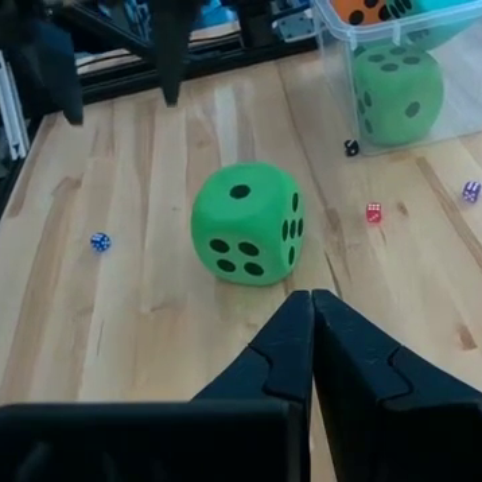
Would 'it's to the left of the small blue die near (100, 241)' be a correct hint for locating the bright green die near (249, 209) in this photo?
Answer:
no
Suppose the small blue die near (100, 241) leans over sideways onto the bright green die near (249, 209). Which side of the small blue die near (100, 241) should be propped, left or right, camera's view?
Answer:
right
